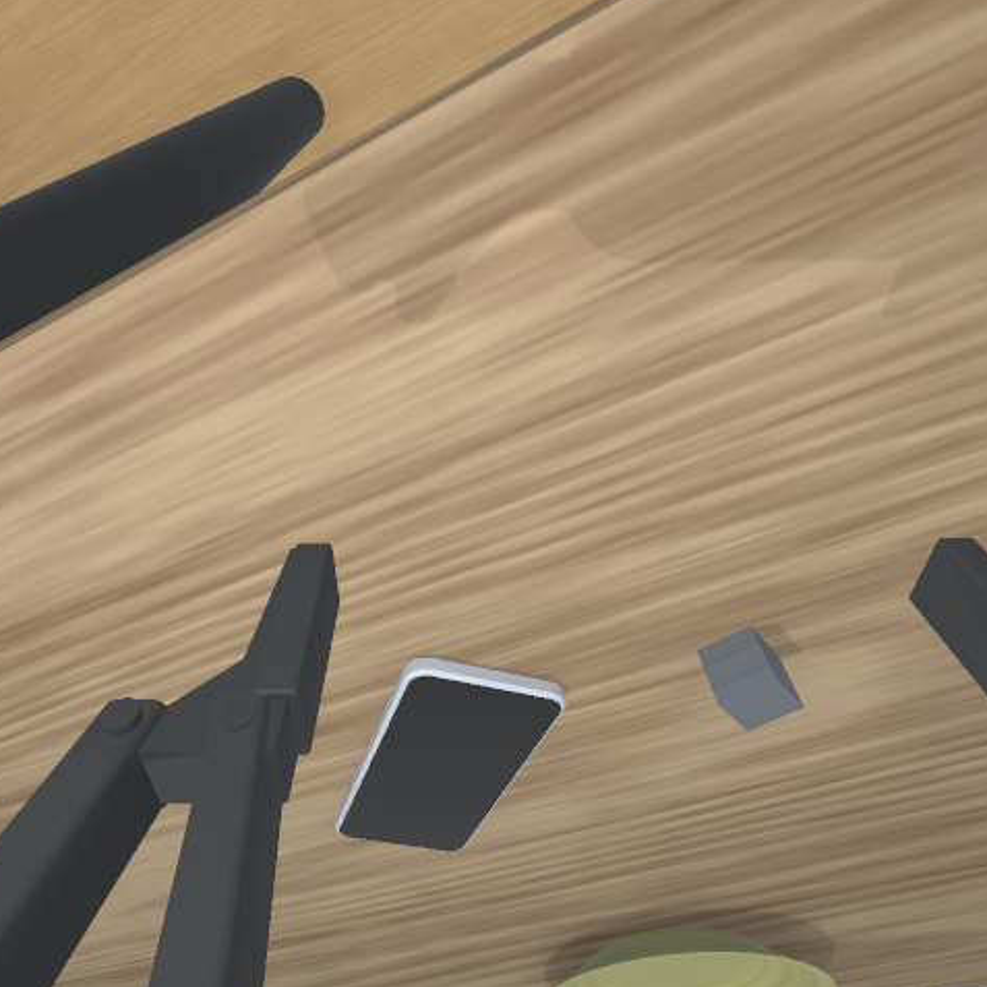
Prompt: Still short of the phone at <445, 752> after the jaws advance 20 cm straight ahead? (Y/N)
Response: N

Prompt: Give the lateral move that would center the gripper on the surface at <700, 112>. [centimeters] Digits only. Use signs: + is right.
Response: +2.4

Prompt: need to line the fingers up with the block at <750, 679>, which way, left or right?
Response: right

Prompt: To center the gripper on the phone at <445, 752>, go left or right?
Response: left

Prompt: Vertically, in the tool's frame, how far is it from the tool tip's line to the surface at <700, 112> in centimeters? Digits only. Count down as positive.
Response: -6.7

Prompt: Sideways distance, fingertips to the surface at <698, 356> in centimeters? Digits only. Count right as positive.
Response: +3.7

